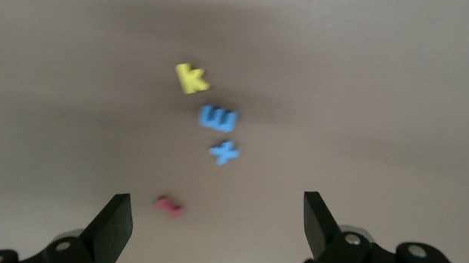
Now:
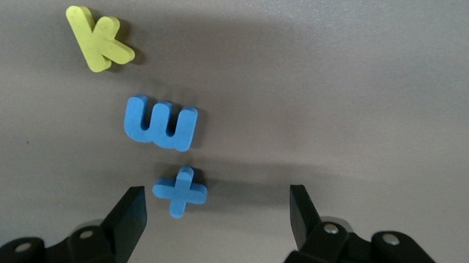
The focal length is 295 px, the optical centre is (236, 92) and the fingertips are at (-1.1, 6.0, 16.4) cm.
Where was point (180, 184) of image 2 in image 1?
[223, 148]
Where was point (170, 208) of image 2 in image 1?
[216, 161]
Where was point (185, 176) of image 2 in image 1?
[227, 144]
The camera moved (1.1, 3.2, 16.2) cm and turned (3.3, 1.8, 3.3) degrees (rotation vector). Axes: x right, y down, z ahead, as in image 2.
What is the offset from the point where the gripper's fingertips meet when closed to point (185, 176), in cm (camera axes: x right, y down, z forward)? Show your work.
Match in image 1: (227, 144)
Lens distortion: small
Without the rotation = (227, 144) rotated by (-3.3, -1.8, -3.3) degrees = (221, 162)
Shift in x = 221 - 185 = 36 px
Pixels from centre = 221 - 236 = -15 px
Depth = (focal length * move right - pixels from centre * move ahead) / shift = (295 * 1.1 - (-15) * 16.2) / 36 = (324.5 - (-243)) / 36 = 567.5 / 36 = 15.8 cm
Right of the camera = (x - centre x) * depth / focal length = (185 - 236) * 15.8 / 295 = -2.7 cm
Down from the camera = (y - centre y) * depth / focal length = (176 - 92) * 15.8 / 295 = 4.5 cm
Offset = (right, down, depth) - fingertips = (-2.7, 4.5, 15.8) - (-1.1, 6.0, 16.4) = (-1.6, -1.5, -0.6) cm
Between the fingers? maybe
